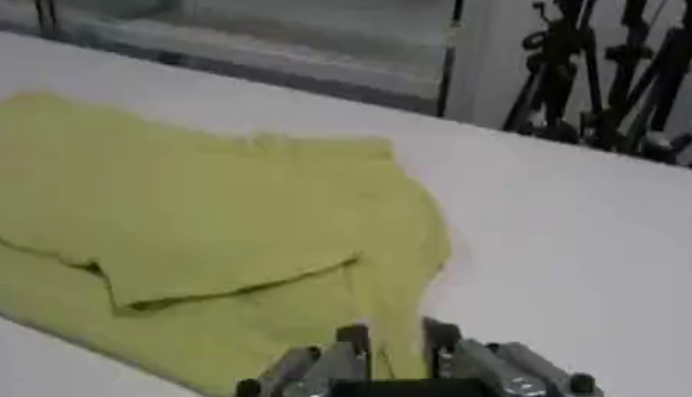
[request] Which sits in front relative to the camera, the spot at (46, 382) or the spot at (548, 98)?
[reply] the spot at (46, 382)
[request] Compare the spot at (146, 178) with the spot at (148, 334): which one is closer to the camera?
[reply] the spot at (148, 334)
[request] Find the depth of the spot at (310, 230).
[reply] 412mm
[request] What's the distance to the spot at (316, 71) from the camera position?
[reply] 1219mm
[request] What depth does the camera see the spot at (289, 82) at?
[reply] 1606mm
